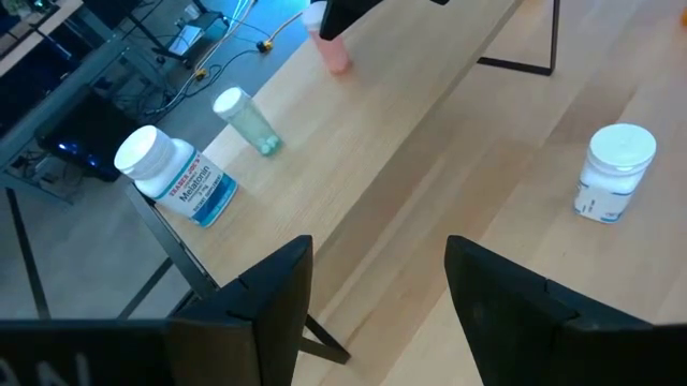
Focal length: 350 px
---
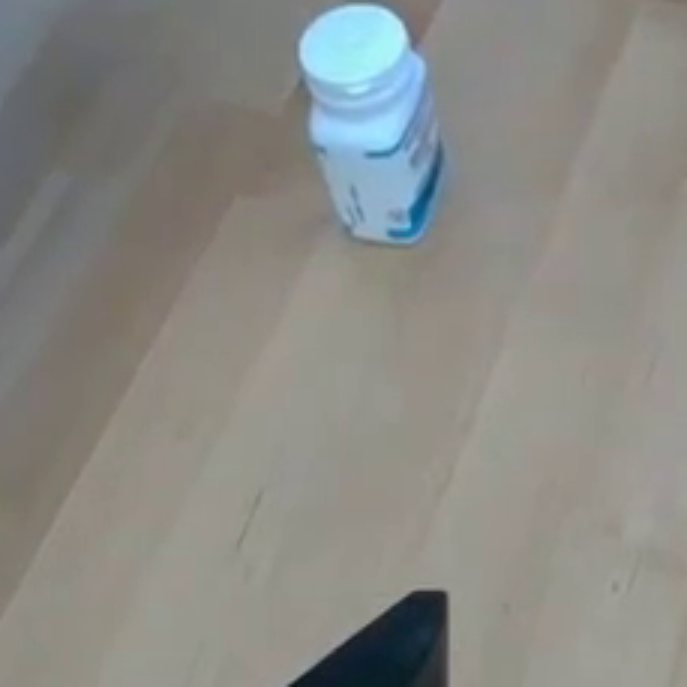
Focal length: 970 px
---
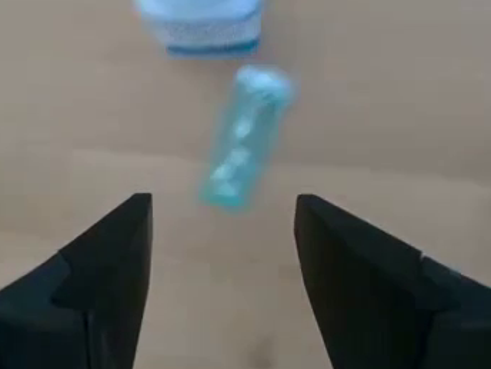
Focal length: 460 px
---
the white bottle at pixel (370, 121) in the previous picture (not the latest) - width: 4.8 centimeters.
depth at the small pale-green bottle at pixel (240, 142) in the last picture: 22.0 centimeters.
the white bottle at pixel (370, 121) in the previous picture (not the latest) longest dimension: 9.0 centimeters.
